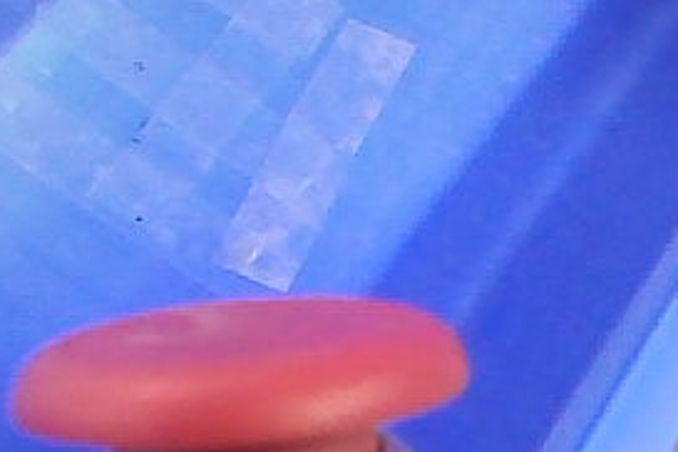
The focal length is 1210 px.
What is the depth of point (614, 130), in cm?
48.2
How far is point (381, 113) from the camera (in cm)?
47.9
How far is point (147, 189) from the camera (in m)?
0.455
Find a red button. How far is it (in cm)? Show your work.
Position in the image: (224, 403)
Edge pixels: (14, 416), (460, 389)
Apparent span = sqrt((460 - 14)^2 + (416 - 389)^2) = 447 px
Real span ≈ 3.4 cm
Depth = focal length * real span / apparent span = 1210 * 3.4 / 447 = 9.2 cm
